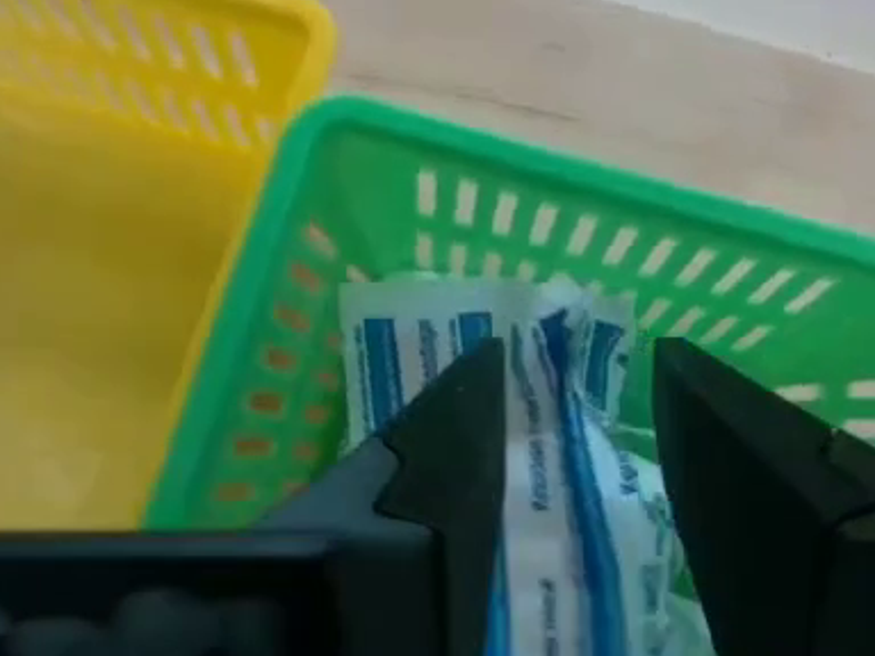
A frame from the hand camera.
Prompt: How far sideways must you move the gripper to be aligned with the empty-looking yellow basket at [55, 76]?
Response: Roughly 0.111 m to the left.

Prompt: up/down in my cam frame to face the empty-looking yellow basket
Response: Go up.

Prompt: The empty-looking yellow basket — depth?
Response: 0.158 m, roughly.

